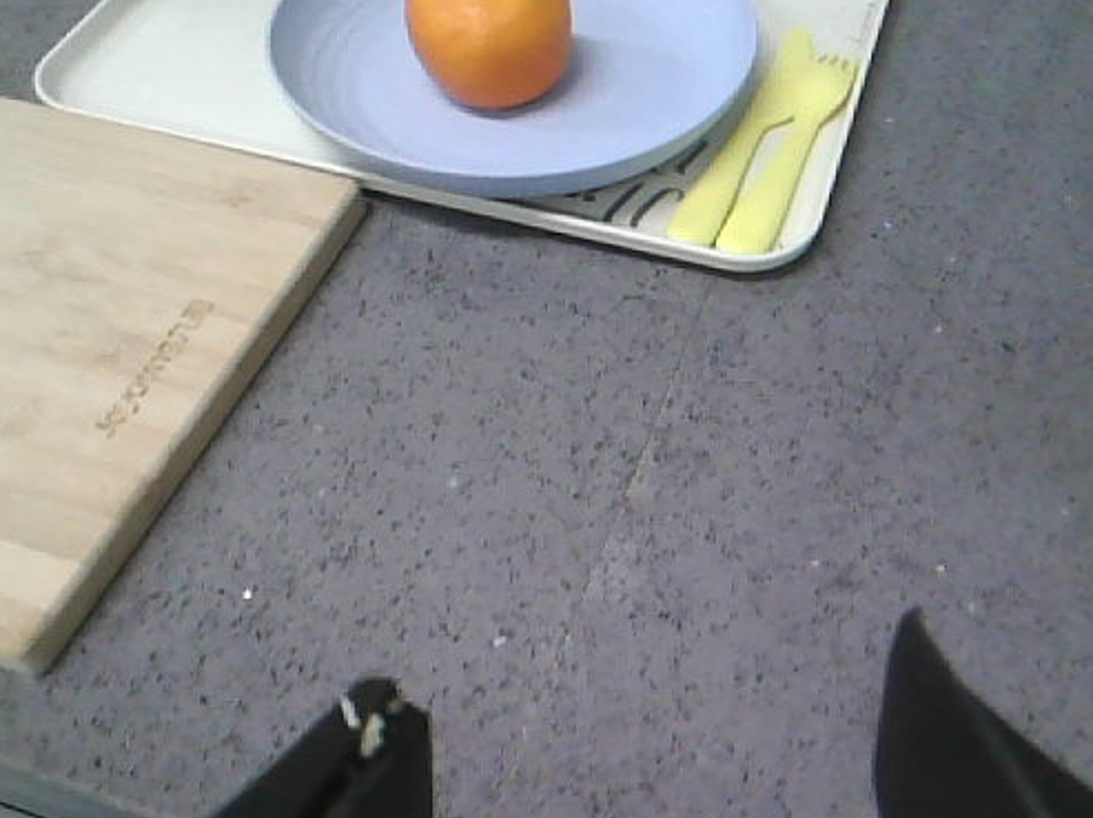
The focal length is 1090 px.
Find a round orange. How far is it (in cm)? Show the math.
Pixel: (486, 9)
Edge pixels: (406, 26), (570, 26)
Size in pixels = 570 - 406 = 164 px
Real size ≈ 7.2 cm
Distance = focal length × real size / size in pixels = 1090 × 7.2 / 164 = 47.9 cm
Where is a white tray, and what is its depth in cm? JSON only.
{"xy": [167, 56], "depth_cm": 54.2}
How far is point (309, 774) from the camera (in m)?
0.090
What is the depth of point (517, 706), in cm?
35.0
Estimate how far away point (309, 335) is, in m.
0.442
